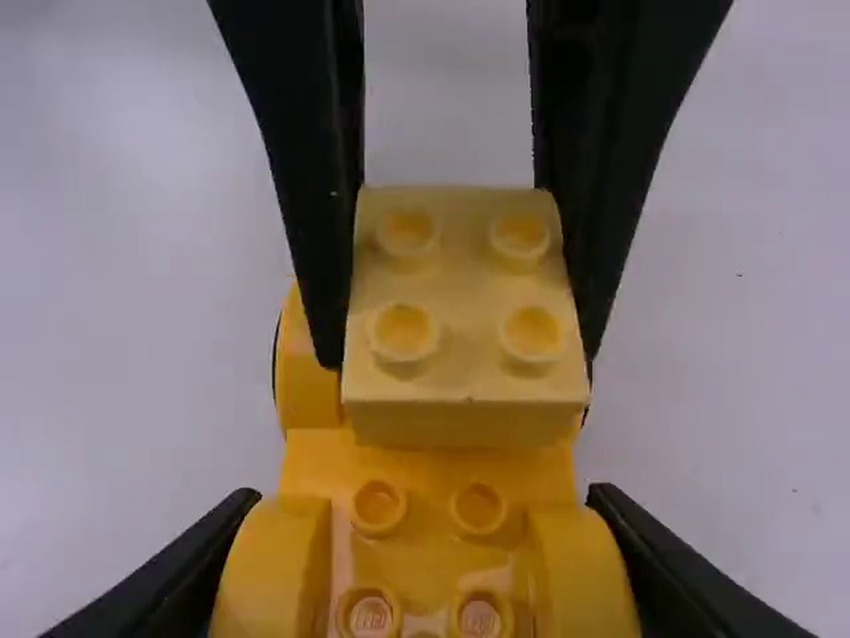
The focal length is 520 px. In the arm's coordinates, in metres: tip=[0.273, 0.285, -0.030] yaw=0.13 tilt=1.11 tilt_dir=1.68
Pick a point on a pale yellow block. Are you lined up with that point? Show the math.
Pale yellow block: at (465, 306)
Spot straight below the gripper: (430, 516)
Offset right in the image ≈ 0.004 m
Offset up in the image ≈ 0.017 m
Image right, in the arm's axes = (cos(yaw), sin(yaw)) = (cos(0.13), sin(0.13)) = (0.992, 0.130)
Image up, in the arm's axes = (-sin(yaw), cos(yaw)) = (-0.130, 0.992)
Move = offset right × image right + offset up × image up = 0.004 × (0.992, 0.130) + 0.017 × (-0.130, 0.992) = (0.002, 0.017) m
Target = tip + move = (0.273, 0.285) + (0.002, 0.017) = (0.275, 0.302) m
Length of the move = √(0.002² + 0.017²) = 0.017 m
Lined up (within 0.02 m)? 0.017 < 0.02, so yes
